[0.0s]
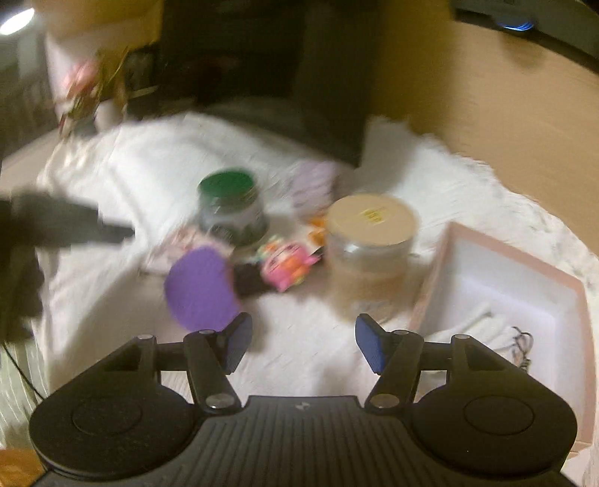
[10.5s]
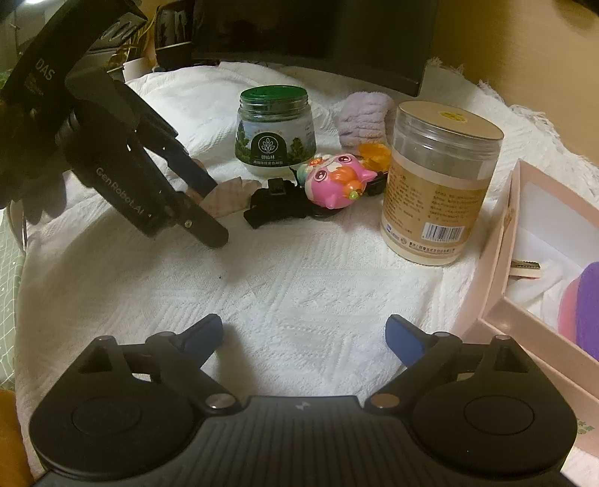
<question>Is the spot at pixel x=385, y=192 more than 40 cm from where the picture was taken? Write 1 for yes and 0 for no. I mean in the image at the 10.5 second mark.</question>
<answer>0</answer>
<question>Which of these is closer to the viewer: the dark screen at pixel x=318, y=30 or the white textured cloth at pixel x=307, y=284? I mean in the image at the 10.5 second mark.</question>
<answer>the white textured cloth</answer>
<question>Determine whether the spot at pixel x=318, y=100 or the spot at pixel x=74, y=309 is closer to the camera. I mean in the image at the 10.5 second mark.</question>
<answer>the spot at pixel x=74, y=309</answer>
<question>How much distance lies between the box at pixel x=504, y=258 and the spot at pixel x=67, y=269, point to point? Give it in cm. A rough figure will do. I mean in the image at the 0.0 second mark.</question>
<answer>57 cm</answer>
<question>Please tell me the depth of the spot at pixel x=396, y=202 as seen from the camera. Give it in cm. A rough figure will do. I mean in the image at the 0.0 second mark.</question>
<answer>23 cm</answer>
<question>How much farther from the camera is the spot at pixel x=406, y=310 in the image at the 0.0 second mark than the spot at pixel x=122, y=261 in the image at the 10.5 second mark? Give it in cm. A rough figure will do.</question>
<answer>7 cm</answer>
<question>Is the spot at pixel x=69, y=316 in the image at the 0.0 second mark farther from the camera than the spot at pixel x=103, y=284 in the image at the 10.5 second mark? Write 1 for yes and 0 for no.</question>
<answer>1</answer>
